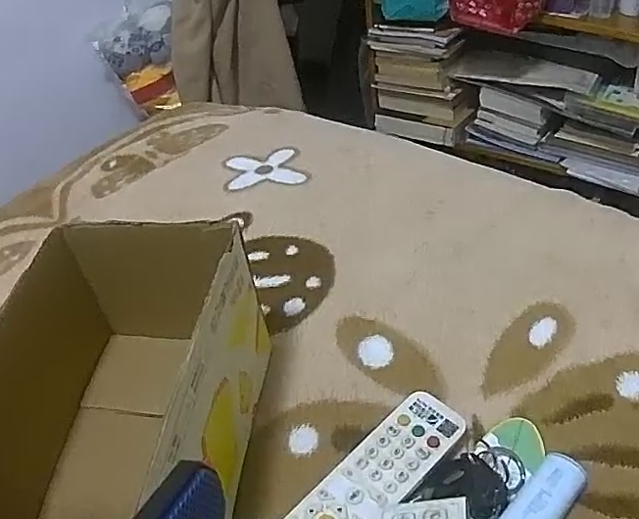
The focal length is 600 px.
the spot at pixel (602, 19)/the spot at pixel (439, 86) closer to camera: The spot at pixel (602, 19).
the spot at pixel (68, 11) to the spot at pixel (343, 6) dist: 67 cm.
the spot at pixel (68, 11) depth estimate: 129 cm.
